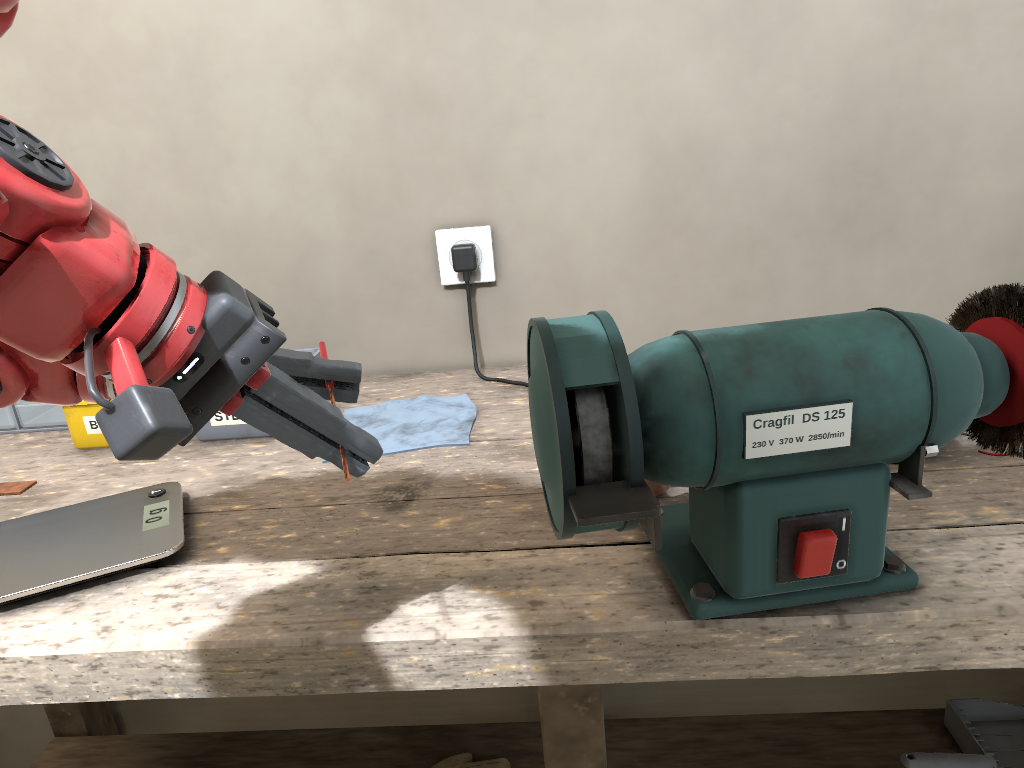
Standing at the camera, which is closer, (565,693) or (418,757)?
(565,693)

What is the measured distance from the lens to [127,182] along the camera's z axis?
3.587ft

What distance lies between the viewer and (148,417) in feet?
0.94

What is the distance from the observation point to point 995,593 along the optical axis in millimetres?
523

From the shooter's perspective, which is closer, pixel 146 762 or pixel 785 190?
pixel 785 190

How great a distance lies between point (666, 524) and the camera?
0.63 metres

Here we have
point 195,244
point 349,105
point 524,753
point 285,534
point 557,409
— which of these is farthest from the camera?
point 524,753

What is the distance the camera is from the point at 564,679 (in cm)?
54.2

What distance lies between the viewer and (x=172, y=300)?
341mm

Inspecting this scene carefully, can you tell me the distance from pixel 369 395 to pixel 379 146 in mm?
366

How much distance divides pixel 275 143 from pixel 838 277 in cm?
86.1

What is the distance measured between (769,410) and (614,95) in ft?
2.31

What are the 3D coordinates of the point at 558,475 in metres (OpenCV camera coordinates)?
(0.029, 0.058, 0.455)

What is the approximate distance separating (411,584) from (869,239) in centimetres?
85.7

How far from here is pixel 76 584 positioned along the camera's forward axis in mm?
647

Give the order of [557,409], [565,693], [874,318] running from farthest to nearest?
1. [565,693]
2. [874,318]
3. [557,409]

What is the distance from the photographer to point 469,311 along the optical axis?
1.10 metres

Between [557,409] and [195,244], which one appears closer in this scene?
[557,409]

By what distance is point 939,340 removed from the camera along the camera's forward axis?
1.573 feet

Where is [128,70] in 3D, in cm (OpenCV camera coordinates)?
(-55.3, -45.2, 104.1)

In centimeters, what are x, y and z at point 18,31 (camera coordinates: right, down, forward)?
(-70.5, -50.3, 103.2)

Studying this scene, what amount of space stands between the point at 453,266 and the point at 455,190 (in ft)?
0.37

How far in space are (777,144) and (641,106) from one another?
0.20m
